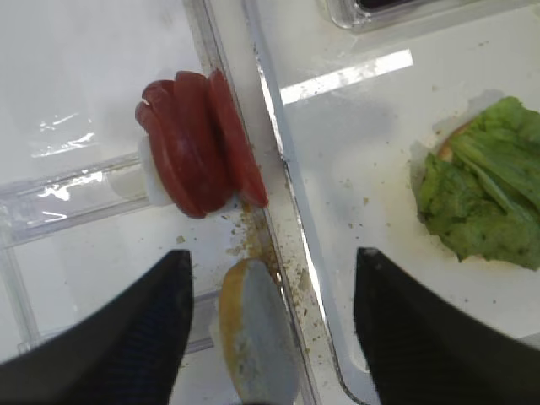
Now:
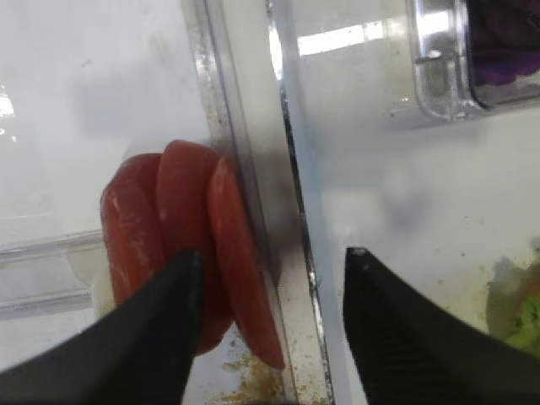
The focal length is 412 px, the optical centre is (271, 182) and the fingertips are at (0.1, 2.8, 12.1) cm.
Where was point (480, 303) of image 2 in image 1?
[405, 176]
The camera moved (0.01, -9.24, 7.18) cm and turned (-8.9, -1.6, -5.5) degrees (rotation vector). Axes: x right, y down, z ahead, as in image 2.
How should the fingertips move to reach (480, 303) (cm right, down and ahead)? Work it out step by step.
Match in image 1: (405, 176)
Lens distortion: small
Without the rotation = (405, 176) rotated by (8.9, 1.6, 5.5) degrees = (423, 125)
Shift in y = 125 − 303 = -178 px
Pixels from centre = 125 − 182 = -57 px
Depth = (focal length × move down − pixels from centre × move ahead) ÷ shift = (412 × (-9.24) − (-57) × 7.18) ÷ (-178) = (-3806.88 − (-409.26)) ÷ (-178) = -3397.62 ÷ (-178) = 19.1 cm
Right of the camera = (x − centre x) × depth ÷ focal length = (480 − 271) × 19.1 ÷ 412 = 9.7 cm
Down from the camera = (y − centre y) × depth ÷ focal length = (303 − 182) × 19.1 ÷ 412 = 5.6 cm
Offset = (right, down, depth) − fingertips = (9.7, 5.6, 19.1) − (0.1, 2.8, 12.1) = (9.6, 2.8, 7.0) cm
Between the fingers? no
